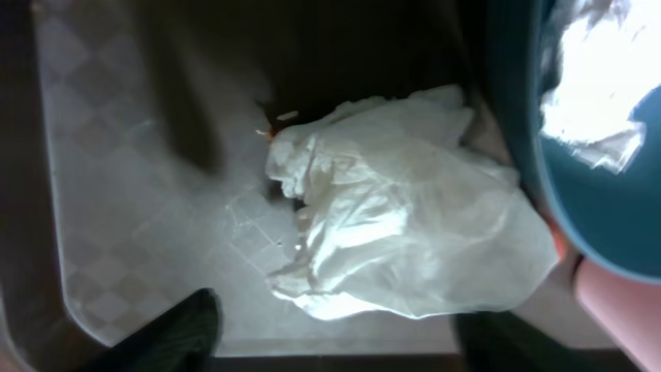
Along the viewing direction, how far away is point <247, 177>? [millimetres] Around 124 mm.
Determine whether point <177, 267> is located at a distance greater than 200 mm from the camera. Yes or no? No.
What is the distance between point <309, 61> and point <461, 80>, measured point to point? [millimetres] Around 57 mm.
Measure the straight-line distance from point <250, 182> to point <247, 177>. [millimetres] Around 2 mm.
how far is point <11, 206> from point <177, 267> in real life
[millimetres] Around 56 mm.
